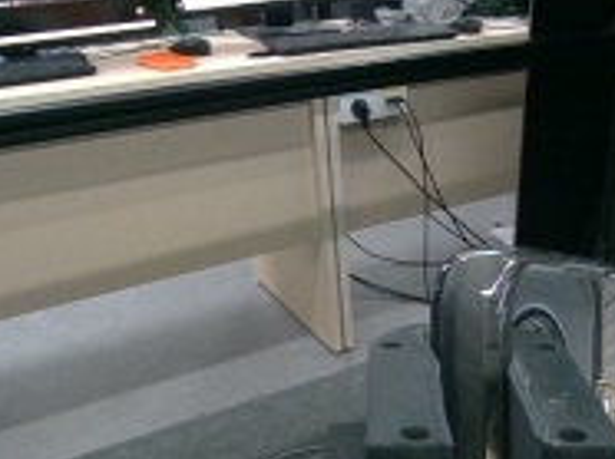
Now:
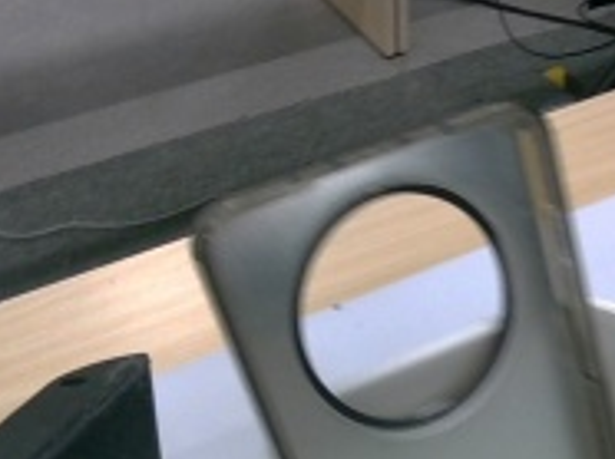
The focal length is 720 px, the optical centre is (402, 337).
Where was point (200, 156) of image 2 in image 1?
[157, 454]
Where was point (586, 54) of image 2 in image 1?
hidden
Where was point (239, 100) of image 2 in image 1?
[198, 398]
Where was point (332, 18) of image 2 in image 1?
[287, 319]
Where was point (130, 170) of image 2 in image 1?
out of view
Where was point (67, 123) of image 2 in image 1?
[33, 427]
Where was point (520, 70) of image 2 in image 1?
hidden
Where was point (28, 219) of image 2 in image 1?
out of view
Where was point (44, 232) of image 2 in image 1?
out of view
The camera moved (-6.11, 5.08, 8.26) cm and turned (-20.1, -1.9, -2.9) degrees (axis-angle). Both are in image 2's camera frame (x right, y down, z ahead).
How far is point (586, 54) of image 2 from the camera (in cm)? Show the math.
In image 1: hidden, so can't triangulate
Depth by eye: about 172.0 cm
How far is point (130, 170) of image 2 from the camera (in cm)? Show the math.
In image 1: out of view, so can't triangulate
Depth by eye: about 148.9 cm
